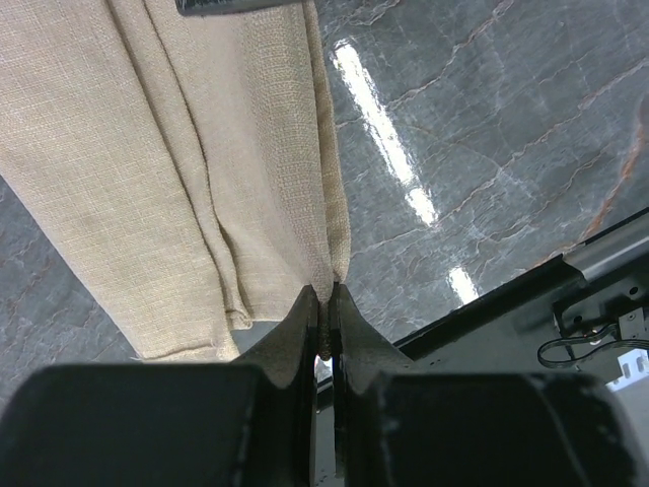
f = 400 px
I'd like the distance from the camera to the surface at (573, 22).
Answer: 7.6 inches
Straight-line distance, the surface at (134, 136) to the surface at (225, 124)?
Answer: 1.7 inches
I'd like the distance from the camera to the surface at (503, 35).
Answer: 7.5 inches
Can you tell me whether the surface at (61, 309) or the surface at (134, 136) is closer to the camera?
Answer: the surface at (134, 136)
How far back from the lens is the surface at (225, 124)?
Answer: 6.6 inches
which of the surface at (474, 177) and the surface at (504, 301) does the camera see from farther away
Answer: the surface at (504, 301)
I want to know how far the surface at (61, 309) is from the surface at (503, 35).
Answer: 10.8 inches
